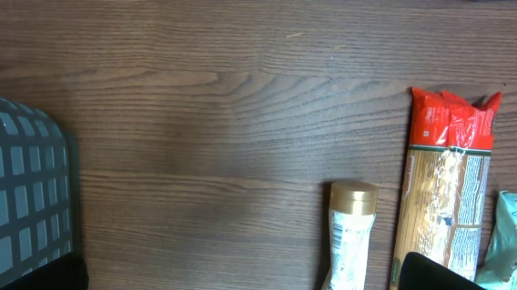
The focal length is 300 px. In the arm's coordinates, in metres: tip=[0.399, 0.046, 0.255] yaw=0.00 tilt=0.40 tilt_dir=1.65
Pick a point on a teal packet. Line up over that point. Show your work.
Teal packet: pixel (503, 274)
Spot straight below the gripper: (245, 178)
Error right in the picture ≈ 0.286 m
Error up in the picture ≈ -0.097 m
Picture right, in the arm's axes = (cos(yaw), sin(yaw)) = (cos(0.00), sin(0.00)) = (1.000, 0.000)
Picture up, in the arm's axes = (-sin(yaw), cos(yaw)) = (0.000, 1.000)
Move = error right · picture right + error up · picture up = 0.286 · (1.000, 0.000) + (-0.097) · (0.000, 1.000) = (0.286, -0.097) m
Goal = tip + move = (0.399, 0.046) + (0.286, -0.097) = (0.685, -0.051) m
Length of the move = √(0.286² + (-0.097)²) = 0.302 m
Already lined up (within 0.02 m)? 0.302 ≥ 0.02, so no
